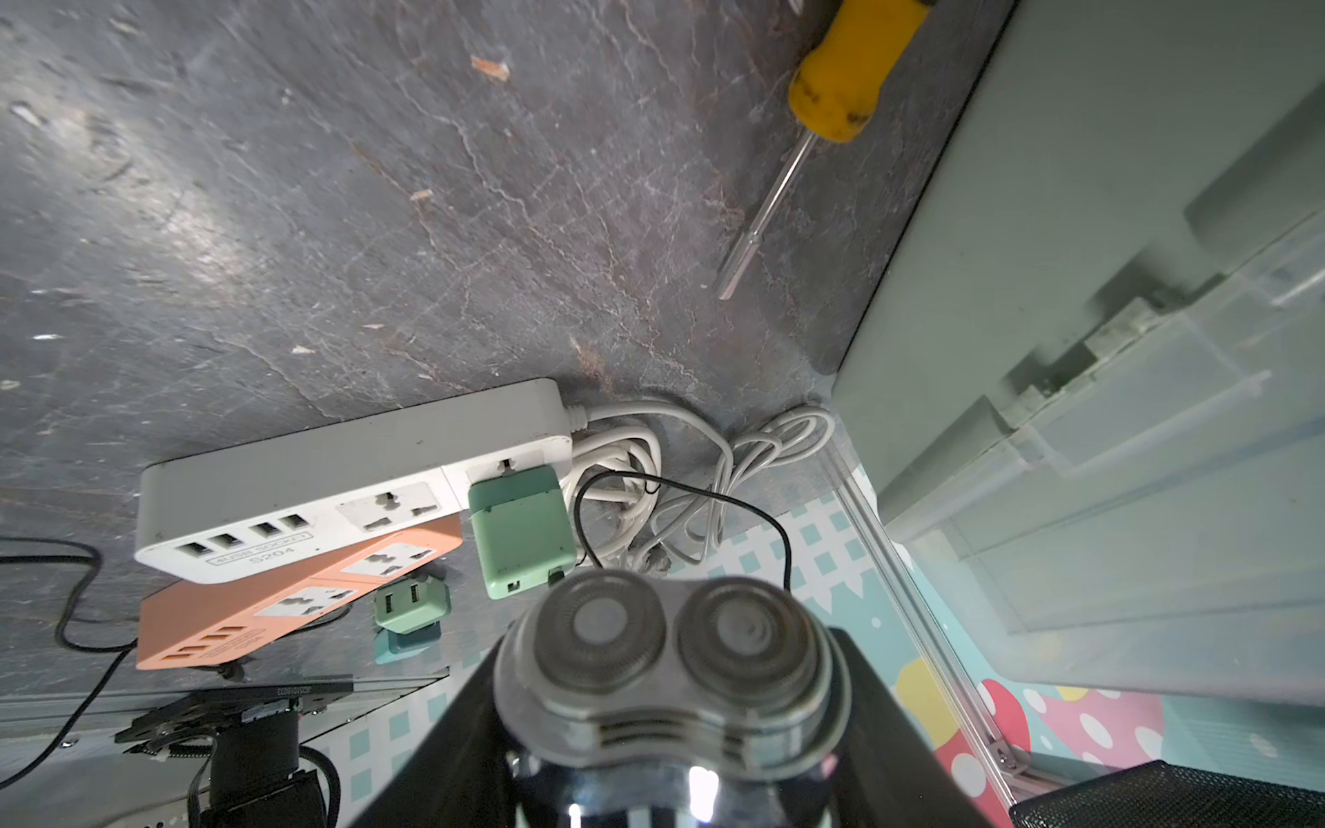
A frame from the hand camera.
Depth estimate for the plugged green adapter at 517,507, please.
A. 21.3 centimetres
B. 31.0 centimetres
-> A
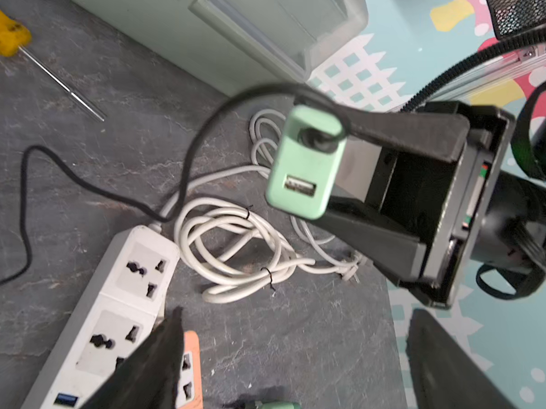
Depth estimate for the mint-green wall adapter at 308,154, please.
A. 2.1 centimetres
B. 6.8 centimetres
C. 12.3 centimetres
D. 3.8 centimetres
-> C
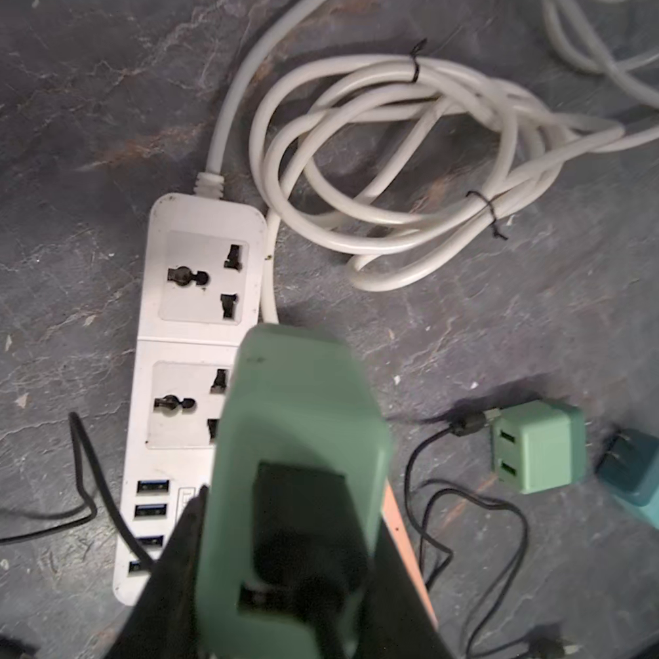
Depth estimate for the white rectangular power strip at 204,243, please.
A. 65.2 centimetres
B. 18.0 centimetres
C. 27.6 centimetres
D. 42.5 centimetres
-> B
